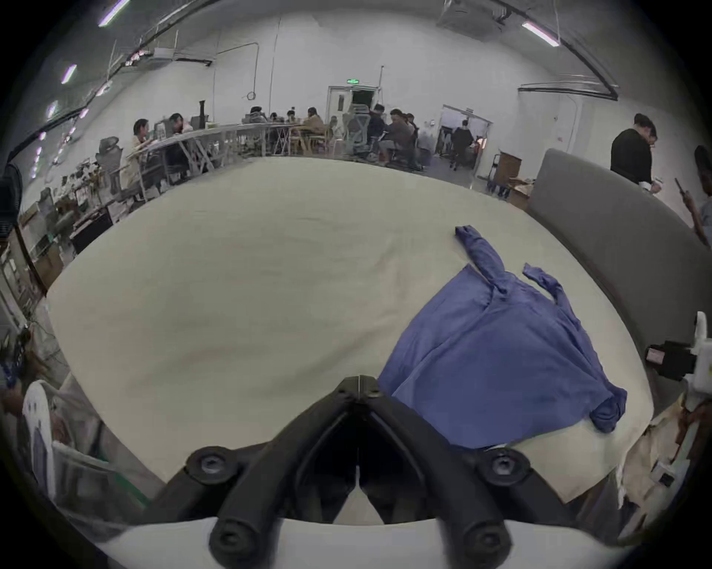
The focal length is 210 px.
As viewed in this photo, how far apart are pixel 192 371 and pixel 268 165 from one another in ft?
3.767

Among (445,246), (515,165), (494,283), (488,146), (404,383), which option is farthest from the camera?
(488,146)

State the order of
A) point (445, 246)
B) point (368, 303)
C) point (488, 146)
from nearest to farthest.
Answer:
1. point (368, 303)
2. point (445, 246)
3. point (488, 146)

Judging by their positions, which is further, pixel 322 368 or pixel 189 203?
pixel 189 203

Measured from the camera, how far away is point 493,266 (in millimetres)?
386

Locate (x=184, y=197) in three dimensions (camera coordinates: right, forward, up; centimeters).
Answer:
(-66.6, 59.2, 34.1)

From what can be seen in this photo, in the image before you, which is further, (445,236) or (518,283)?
(445,236)

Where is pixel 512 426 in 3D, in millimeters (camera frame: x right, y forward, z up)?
(187, 168, -170)

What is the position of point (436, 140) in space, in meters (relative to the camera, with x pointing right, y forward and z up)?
(2.534, 5.375, 4.579)

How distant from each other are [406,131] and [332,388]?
4445mm

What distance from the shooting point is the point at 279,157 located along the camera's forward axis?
3.904 feet

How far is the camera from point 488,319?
0.297 metres

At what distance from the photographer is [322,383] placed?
206mm

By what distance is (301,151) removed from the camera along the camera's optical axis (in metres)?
4.074

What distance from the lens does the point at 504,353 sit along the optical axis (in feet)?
0.822

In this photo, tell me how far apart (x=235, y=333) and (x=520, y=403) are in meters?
0.378

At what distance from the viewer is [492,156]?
527.0 centimetres

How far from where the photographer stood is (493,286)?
363 mm

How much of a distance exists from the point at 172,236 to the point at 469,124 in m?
7.863

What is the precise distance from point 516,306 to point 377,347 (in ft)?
0.963

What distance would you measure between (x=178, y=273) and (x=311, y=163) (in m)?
1.014

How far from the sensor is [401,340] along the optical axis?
0.259 m

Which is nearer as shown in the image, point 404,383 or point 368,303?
point 404,383
